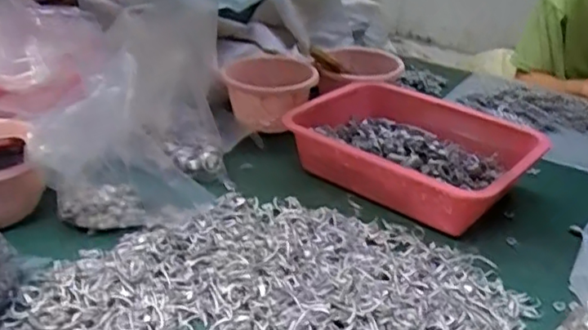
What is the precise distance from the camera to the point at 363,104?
0.842 metres

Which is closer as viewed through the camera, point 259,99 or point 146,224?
point 146,224

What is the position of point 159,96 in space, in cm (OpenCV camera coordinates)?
(-18.4, -9.4, 83.3)

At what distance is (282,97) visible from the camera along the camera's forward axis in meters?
0.860

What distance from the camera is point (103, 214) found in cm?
69.0

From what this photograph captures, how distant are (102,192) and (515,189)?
1.697ft

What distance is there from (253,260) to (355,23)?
59.2 cm

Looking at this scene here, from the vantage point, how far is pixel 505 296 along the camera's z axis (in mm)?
614

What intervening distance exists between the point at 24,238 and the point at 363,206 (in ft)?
1.276

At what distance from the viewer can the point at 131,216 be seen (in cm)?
68.3

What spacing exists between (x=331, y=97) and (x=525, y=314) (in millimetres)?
387

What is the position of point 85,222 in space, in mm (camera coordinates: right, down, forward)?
(-234, 65, 682)

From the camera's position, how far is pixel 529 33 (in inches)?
47.27

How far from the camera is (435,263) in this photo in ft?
2.129

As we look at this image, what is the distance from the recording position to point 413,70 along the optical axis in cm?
107.7

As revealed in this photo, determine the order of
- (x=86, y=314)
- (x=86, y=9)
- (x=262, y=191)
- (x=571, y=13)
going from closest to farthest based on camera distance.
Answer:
(x=86, y=314) < (x=262, y=191) < (x=86, y=9) < (x=571, y=13)

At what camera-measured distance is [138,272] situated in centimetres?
58.6

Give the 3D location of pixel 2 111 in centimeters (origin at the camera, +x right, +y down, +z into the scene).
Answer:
(-34.8, -6.4, 72.3)

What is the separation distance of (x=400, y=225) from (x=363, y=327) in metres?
0.184

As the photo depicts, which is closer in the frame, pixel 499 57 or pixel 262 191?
pixel 262 191

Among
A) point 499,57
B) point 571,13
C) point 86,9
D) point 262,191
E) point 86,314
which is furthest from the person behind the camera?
point 499,57

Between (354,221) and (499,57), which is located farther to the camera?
(499,57)

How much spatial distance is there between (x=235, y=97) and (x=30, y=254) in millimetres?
351
